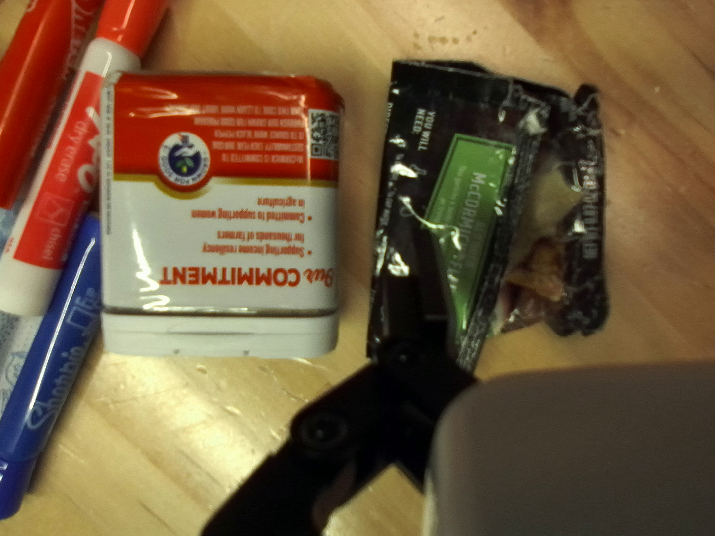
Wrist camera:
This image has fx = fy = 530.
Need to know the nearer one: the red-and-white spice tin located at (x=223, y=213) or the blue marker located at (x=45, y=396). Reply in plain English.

The nearer one is the red-and-white spice tin.

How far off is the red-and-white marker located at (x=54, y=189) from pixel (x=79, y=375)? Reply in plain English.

The distance is about 7.3 centimeters.

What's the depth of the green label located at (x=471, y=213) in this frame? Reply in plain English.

17.4 centimeters.

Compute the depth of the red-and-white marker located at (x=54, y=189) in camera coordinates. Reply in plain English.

It's roughly 16.9 centimeters from the lens.

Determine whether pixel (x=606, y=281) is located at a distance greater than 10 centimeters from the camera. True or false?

true

